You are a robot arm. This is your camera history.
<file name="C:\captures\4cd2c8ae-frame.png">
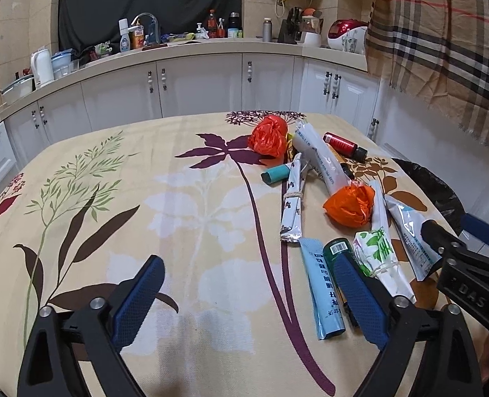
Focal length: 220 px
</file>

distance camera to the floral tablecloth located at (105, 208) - 20.7 centimetres
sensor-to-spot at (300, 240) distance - 17.2 centimetres
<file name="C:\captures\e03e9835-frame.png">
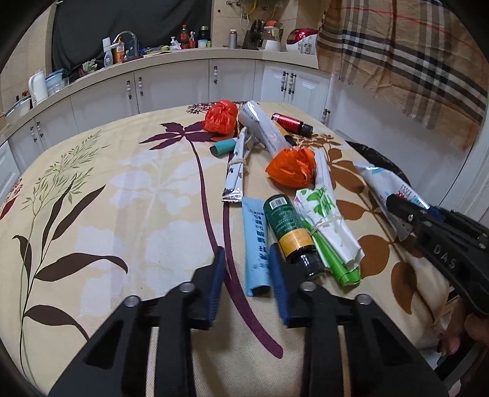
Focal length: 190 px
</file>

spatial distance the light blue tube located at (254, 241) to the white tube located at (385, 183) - 13.9 centimetres
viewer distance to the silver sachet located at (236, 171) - 18.4 centimetres
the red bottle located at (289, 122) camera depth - 27.7 centimetres
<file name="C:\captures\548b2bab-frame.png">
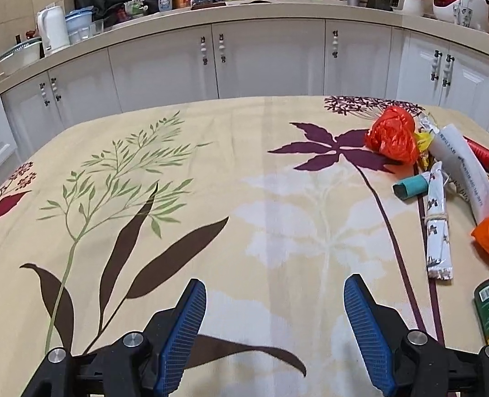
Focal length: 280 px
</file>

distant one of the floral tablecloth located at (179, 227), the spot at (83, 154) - The spot at (83, 154)
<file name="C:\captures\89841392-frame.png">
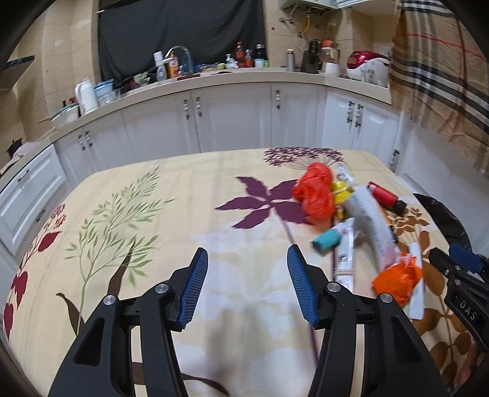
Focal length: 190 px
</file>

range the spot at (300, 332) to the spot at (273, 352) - 2.8 centimetres
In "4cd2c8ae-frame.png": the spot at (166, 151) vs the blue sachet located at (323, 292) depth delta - 17.4 centimetres
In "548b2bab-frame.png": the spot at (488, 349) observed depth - 5.1 centimetres
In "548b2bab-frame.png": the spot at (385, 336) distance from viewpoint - 7.1 centimetres
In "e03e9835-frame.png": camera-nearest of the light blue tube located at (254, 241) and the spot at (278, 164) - The light blue tube located at (254, 241)
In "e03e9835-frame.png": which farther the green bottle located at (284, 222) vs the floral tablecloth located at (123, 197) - The floral tablecloth
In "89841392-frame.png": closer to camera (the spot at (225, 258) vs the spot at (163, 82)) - The spot at (225, 258)
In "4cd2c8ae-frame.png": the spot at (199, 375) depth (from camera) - 9.7 centimetres
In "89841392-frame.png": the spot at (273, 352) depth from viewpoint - 11.2 centimetres
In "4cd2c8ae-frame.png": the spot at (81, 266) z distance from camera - 14.8 centimetres
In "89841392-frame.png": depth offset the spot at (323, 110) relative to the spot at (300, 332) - 86.2 centimetres
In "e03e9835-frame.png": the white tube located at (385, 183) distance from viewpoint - 14.7 centimetres
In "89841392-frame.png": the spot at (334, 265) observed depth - 16.8 centimetres
